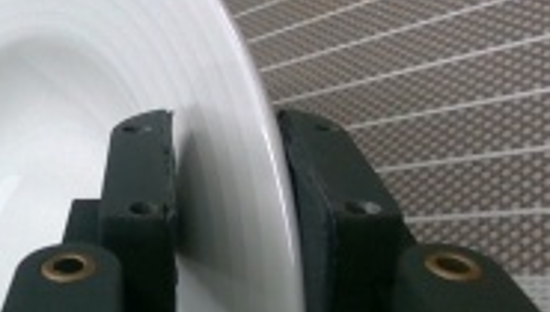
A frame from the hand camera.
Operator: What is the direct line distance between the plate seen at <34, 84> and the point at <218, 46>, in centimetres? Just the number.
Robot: 9.4
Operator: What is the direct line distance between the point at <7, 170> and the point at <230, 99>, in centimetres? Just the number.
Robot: 11.6
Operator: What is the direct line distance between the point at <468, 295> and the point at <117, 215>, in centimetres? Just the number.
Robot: 3.8
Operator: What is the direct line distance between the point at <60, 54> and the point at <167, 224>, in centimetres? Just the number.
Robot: 10.4
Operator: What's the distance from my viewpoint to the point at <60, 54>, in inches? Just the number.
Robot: 6.4
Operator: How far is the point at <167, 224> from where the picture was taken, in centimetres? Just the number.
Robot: 7.4
